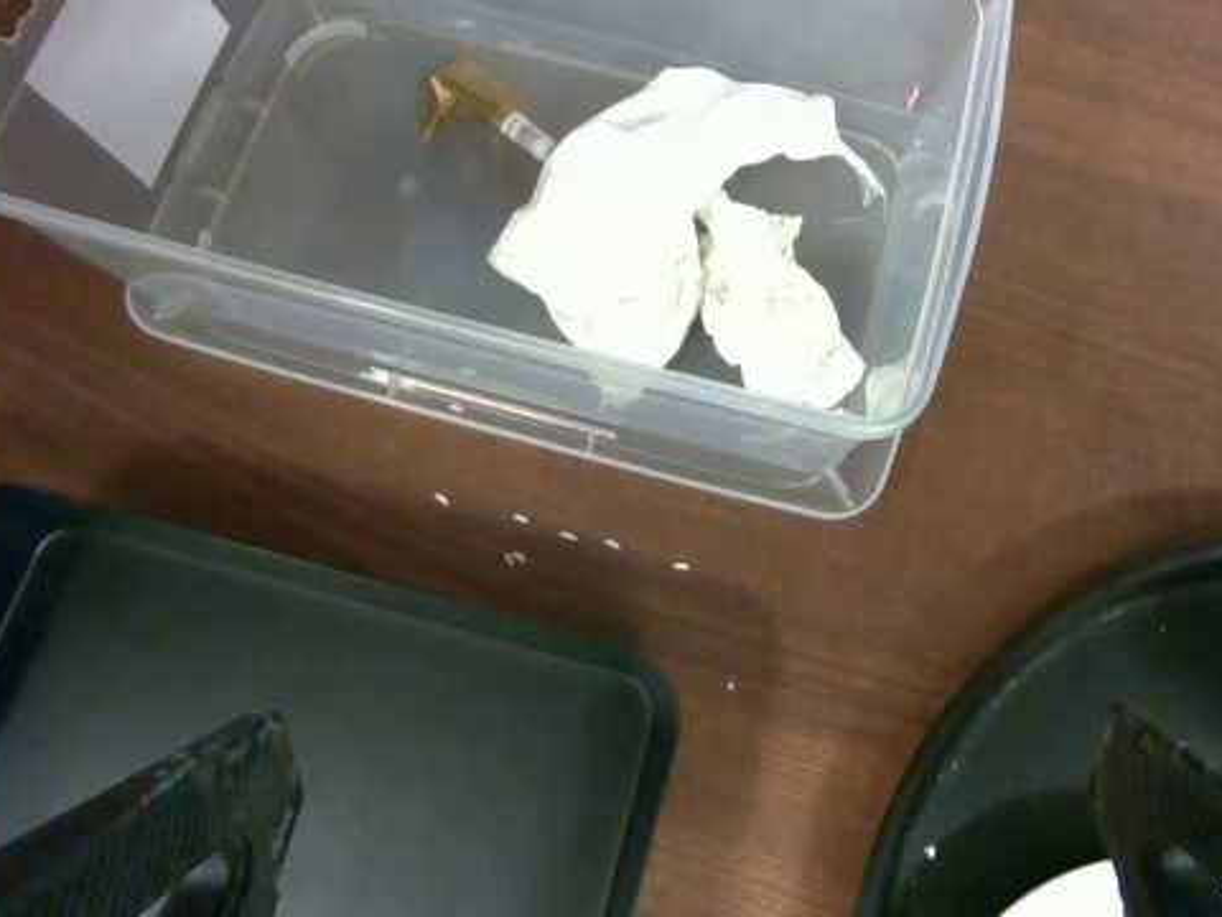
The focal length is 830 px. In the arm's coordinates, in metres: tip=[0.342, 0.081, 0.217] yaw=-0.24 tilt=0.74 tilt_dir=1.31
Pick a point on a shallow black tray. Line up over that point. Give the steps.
Shallow black tray: at (98, 627)
Spot straight below the gripper: (688, 716)
Error right in the picture ≈ -0.230 m
Error up in the picture ≈ 0.029 m
Picture right, in the arm's axes = (cos(yaw), sin(yaw)) = (cos(-0.24), sin(-0.24)) = (0.971, -0.238)
Picture up, in the arm's axes = (-sin(yaw), cos(yaw)) = (0.238, 0.971)
Move = error right × picture right + error up × picture up = -0.230 × (0.971, -0.238) + 0.029 × (0.238, 0.971) = (-0.216, 0.083) m
Goal = tip + move = (0.342, 0.081) + (-0.216, 0.083) = (0.126, 0.164) m
Distance to move = √((-0.216)² + 0.083²) = 0.231 m
Lined up before the move (within 0.02 m)? 0.231 ≥ 0.02, so no
